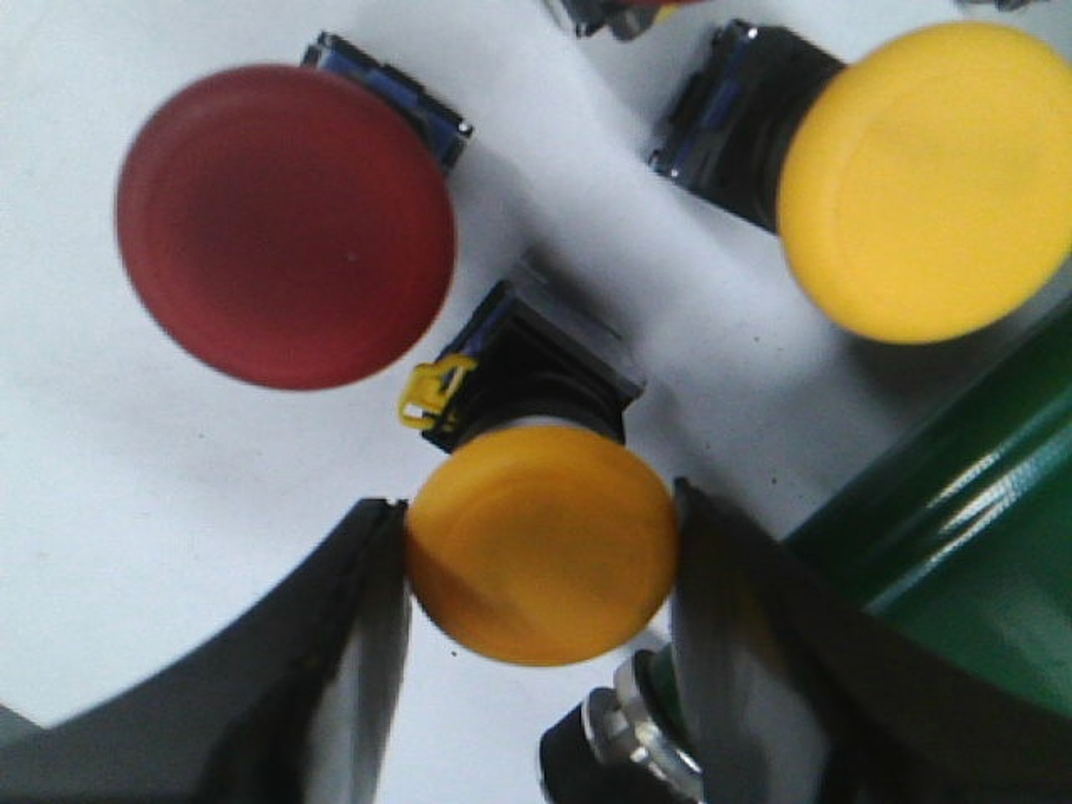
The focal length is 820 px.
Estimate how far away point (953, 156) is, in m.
0.096
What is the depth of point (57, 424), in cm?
18.0
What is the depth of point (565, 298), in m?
0.176
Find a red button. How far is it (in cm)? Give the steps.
Pixel: (285, 218)
Endpoints: (118, 226), (453, 226)
Span in pixels = 453 - 118 = 335 px
True span: about 3.7 cm
Distance from the camera = focal length * true span / span in pixels = 820 * 3.7 / 335 = 9.1 cm
